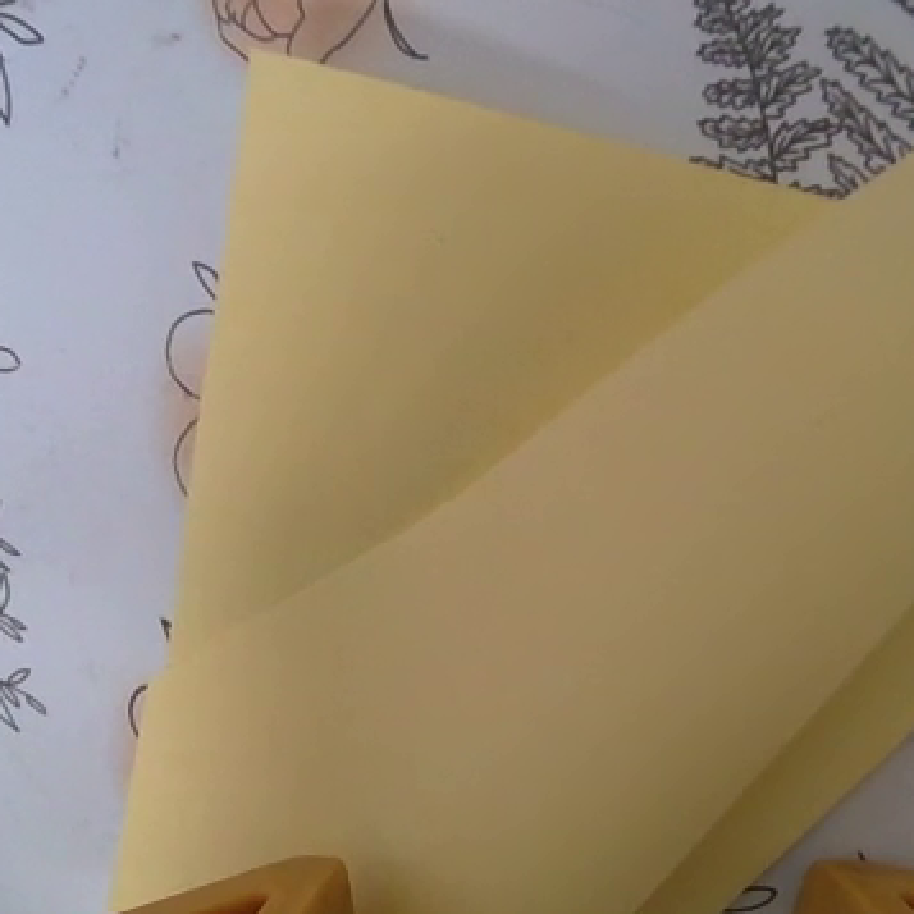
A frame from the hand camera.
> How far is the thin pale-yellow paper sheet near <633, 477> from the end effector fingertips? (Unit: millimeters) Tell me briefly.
The distance from the fingertips to the thin pale-yellow paper sheet near <633, 477> is 41 millimeters.
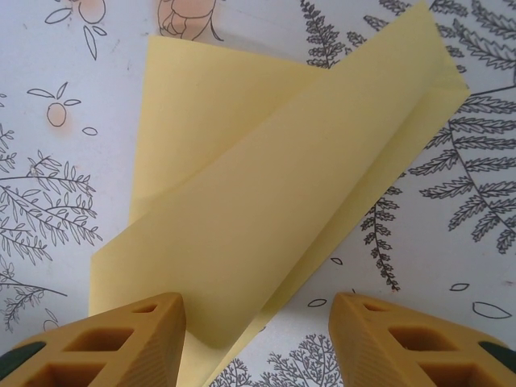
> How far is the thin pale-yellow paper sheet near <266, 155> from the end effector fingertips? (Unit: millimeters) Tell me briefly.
The distance from the fingertips to the thin pale-yellow paper sheet near <266, 155> is 46 millimeters.
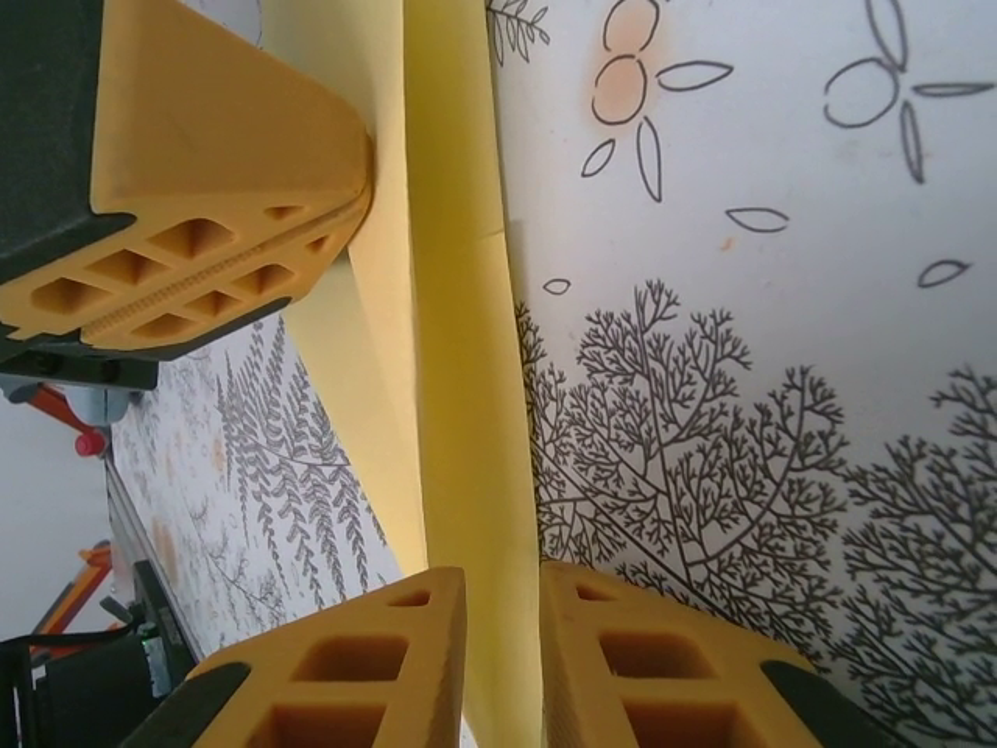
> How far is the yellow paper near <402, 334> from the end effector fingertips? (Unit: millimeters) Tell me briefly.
The distance from the fingertips to the yellow paper near <402, 334> is 46 millimeters.
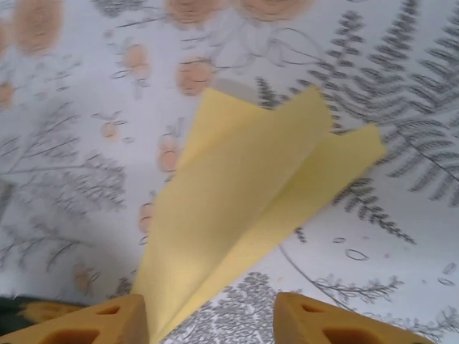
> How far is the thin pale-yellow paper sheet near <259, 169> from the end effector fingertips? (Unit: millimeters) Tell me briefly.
The distance from the fingertips to the thin pale-yellow paper sheet near <259, 169> is 73 millimeters.
